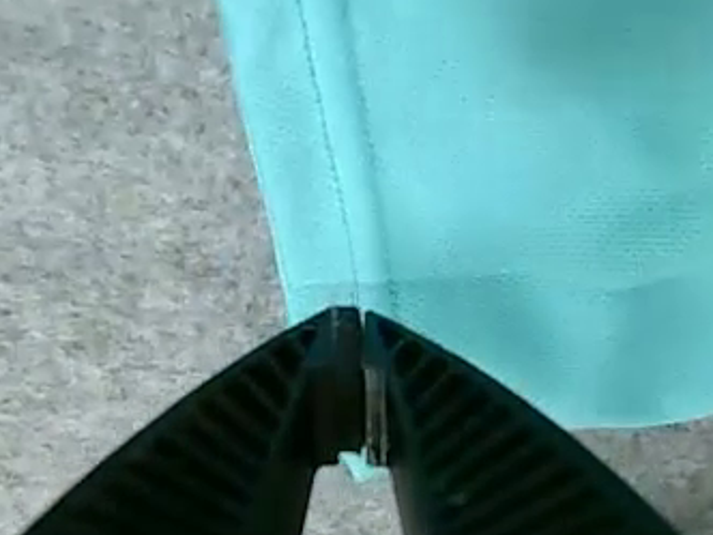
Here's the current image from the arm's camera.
The camera is separated from the spot at (x=368, y=413) by 12.4cm.
As the crow flies, the spot at (x=329, y=488) to the spot at (x=102, y=93) is 11.2cm.
Of the spot at (x=185, y=276) and the spot at (x=22, y=465), the one sitting further away is the spot at (x=22, y=465).
